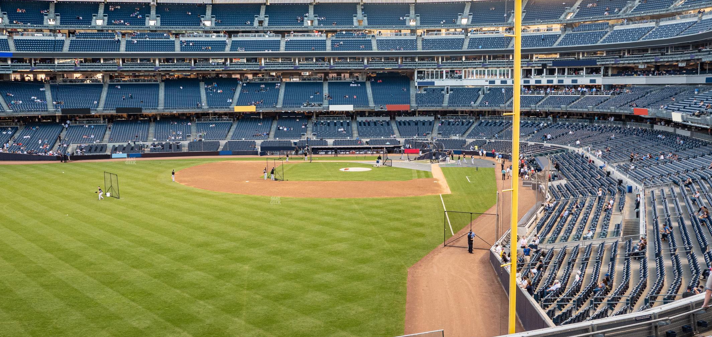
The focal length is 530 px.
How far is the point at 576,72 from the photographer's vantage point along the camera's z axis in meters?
69.7

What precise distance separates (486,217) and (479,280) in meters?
11.1

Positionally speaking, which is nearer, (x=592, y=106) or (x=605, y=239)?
(x=605, y=239)

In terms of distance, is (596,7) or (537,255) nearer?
(537,255)

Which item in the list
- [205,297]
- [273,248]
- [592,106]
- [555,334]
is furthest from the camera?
[592,106]

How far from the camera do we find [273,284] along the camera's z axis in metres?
20.5

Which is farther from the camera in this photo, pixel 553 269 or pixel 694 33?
pixel 694 33

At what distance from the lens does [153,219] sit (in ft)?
101

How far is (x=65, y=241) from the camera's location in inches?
1025

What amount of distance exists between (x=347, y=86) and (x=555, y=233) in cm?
5842

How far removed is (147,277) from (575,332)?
16.9 meters

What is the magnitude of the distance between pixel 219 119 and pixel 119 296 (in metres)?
58.5

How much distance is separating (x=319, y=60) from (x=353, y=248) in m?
57.6

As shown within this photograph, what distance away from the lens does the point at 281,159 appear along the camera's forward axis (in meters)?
62.2

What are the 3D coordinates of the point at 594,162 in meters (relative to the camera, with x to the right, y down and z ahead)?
(19.87, -0.53, 43.79)

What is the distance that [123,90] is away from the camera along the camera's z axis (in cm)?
7365

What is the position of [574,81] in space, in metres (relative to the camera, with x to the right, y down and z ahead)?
(28.58, -11.40, 68.92)

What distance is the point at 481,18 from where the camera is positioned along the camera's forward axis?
257 feet

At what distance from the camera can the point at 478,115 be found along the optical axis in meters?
75.7

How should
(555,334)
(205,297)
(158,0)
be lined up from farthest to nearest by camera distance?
(158,0) → (205,297) → (555,334)

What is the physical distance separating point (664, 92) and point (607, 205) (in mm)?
32670

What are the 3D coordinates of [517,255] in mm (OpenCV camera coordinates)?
(6772, 3631, 22023)

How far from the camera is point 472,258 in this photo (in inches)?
975
